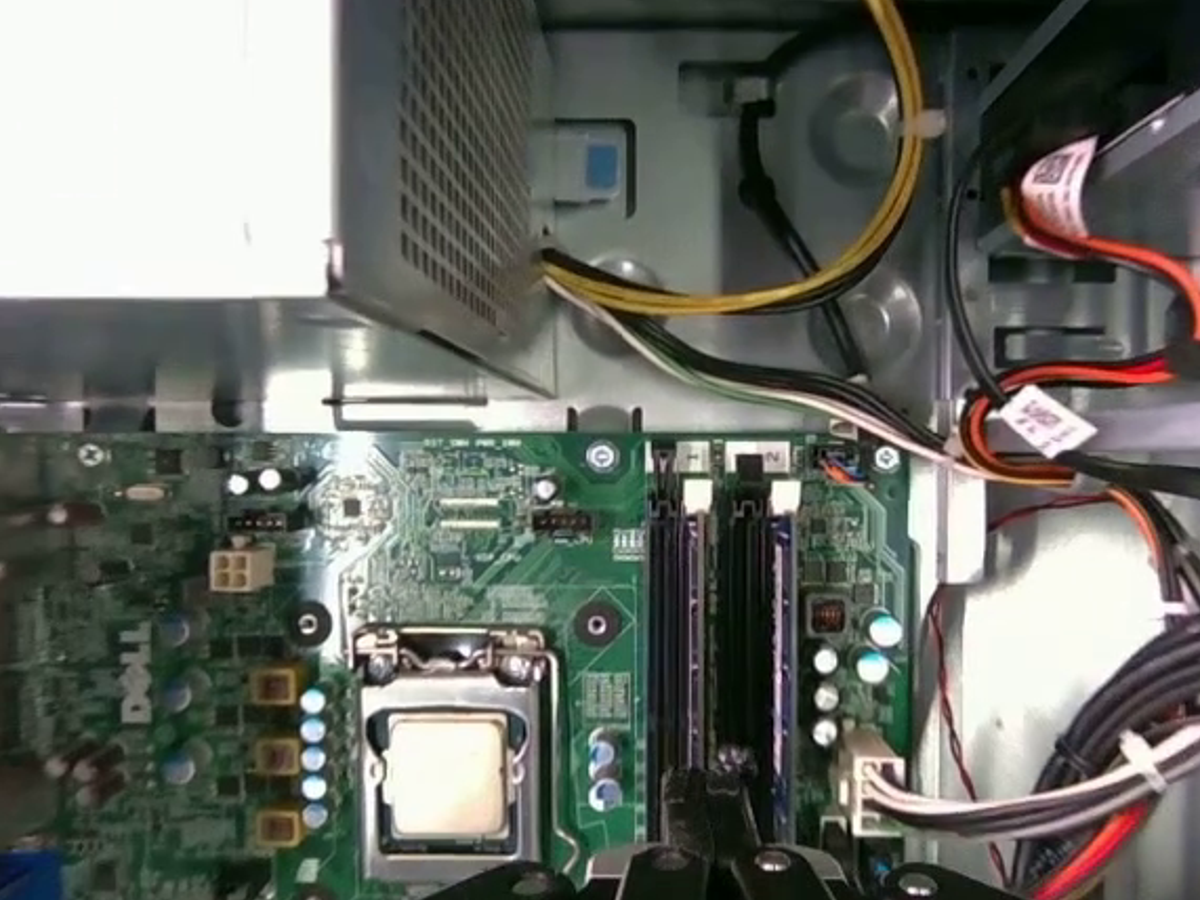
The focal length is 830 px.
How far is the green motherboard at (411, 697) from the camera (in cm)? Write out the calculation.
Physical size ≈ 23.3 cm
Opposite edges: (20, 703), (909, 691)
Size in pixels = √((909 − 20)² + (703 − 691)²) = 889 px
Distance = focal length × physical size / size in pixels = 830 × 23.3 / 889 = 21.8 cm
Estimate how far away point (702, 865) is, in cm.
10.8
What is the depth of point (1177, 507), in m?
0.189
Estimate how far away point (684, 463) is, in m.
0.210
